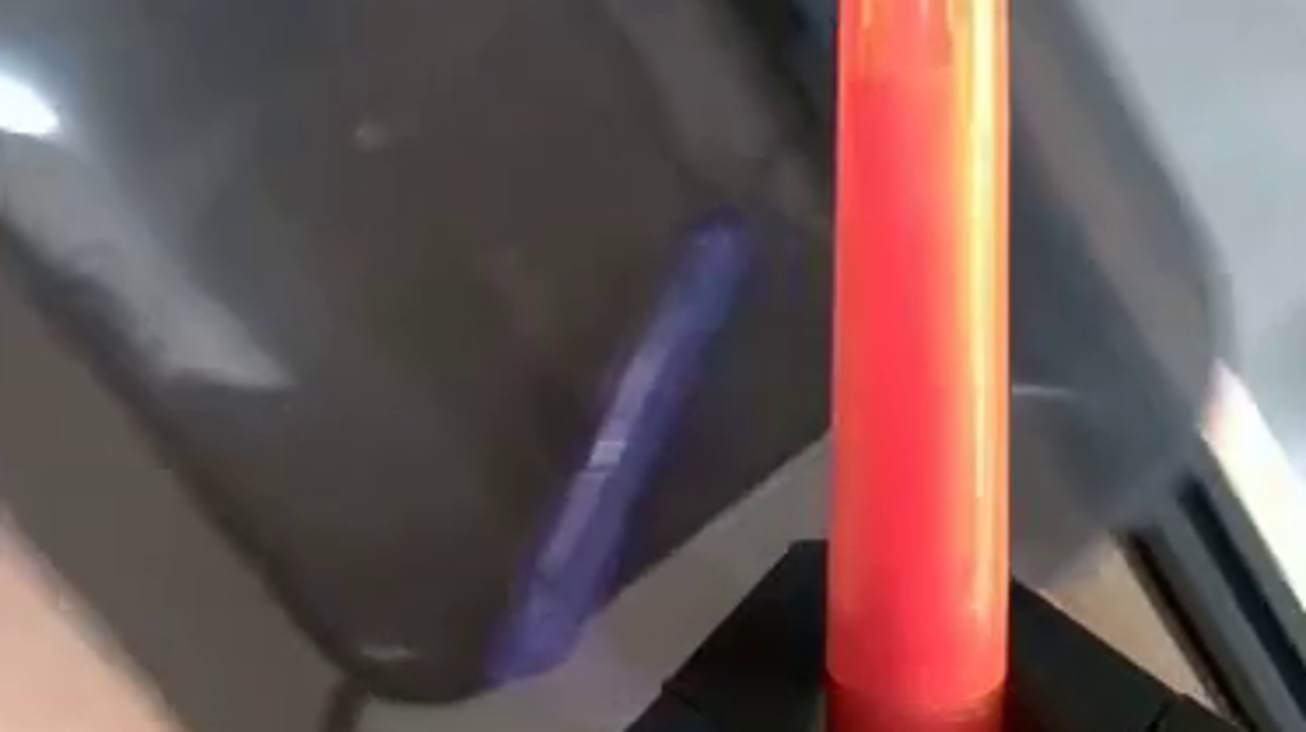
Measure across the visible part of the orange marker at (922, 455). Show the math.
Real size ≈ 1.2 cm
Endpoints: (835, 455), (1006, 455)
Size in pixels = 1006 − 835 = 171 px
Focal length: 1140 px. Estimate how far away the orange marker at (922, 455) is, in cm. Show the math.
Distance from the camera = focal length × real size / size in pixels = 1140 × 1.2 / 171 = 8.0 cm
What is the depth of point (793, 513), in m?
0.22
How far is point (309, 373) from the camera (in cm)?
18.9
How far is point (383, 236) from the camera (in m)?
0.19
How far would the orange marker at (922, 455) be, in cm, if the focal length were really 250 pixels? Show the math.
Distance from the camera = focal length × real size / size in pixels = 250 × 1.2 / 171 = 1.8 cm
